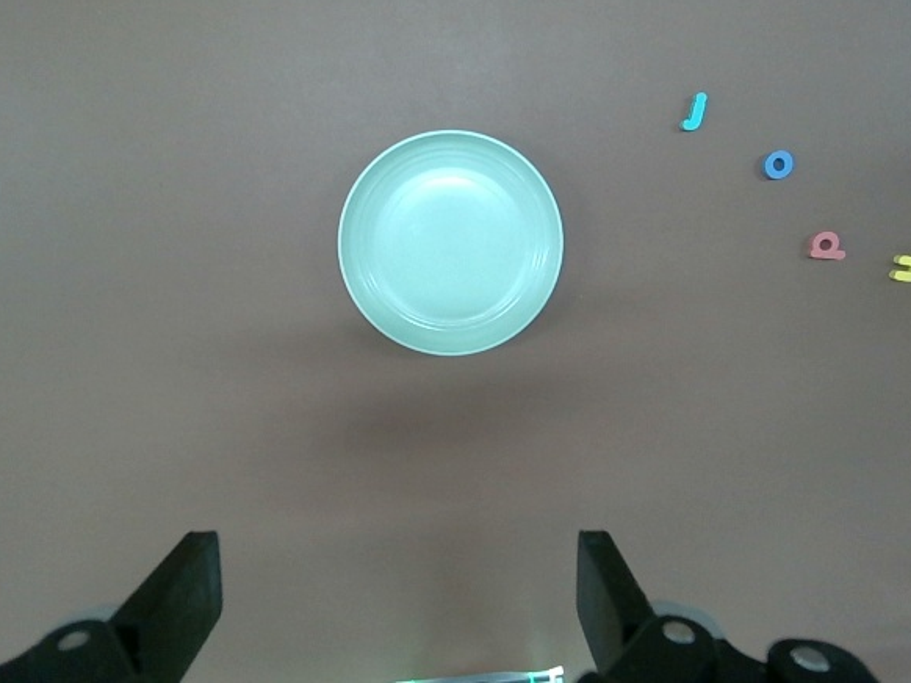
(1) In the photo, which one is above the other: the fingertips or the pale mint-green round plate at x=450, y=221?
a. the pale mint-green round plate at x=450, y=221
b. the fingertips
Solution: a. the pale mint-green round plate at x=450, y=221
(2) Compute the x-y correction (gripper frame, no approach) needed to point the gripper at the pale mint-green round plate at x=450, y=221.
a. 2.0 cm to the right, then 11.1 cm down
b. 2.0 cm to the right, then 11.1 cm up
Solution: b. 2.0 cm to the right, then 11.1 cm up
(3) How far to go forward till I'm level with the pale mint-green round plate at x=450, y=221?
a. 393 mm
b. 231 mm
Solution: a. 393 mm
